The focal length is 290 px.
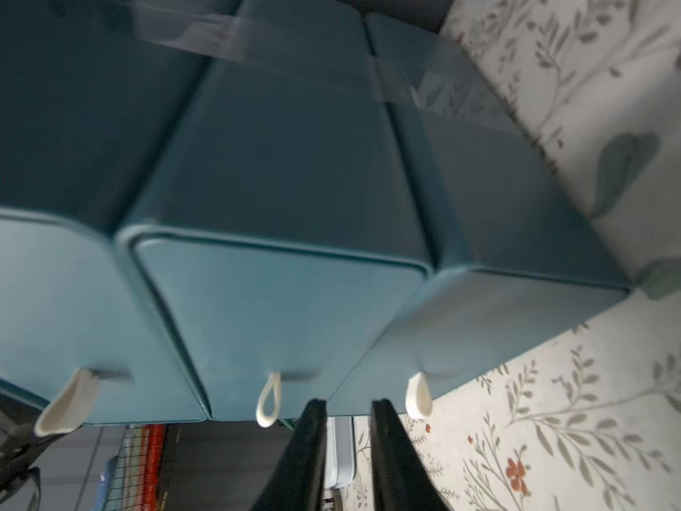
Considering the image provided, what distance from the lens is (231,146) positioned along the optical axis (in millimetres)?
78

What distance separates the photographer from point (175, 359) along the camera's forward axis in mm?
113

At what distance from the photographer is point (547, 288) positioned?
0.278ft

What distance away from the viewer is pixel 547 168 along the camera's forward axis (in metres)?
0.12

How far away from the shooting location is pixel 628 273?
9.5 cm

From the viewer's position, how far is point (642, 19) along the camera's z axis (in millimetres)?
96

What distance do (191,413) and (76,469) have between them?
2.128 ft

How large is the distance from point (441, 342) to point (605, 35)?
0.431ft

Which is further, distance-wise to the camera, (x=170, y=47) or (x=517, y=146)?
(x=517, y=146)

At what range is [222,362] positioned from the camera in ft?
0.39

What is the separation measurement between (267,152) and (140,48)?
59mm

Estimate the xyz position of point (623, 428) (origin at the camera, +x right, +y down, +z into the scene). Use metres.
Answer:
(0.096, 0.054, 0.093)

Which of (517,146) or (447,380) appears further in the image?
(447,380)

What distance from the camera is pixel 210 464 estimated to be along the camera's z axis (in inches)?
24.37

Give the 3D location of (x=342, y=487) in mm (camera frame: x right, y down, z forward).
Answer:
(4, 284, 380)

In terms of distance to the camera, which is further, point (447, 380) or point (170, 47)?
point (447, 380)

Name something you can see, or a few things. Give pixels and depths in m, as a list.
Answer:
- drawer [273, 310]: 0.086 m

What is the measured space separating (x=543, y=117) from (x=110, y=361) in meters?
0.21
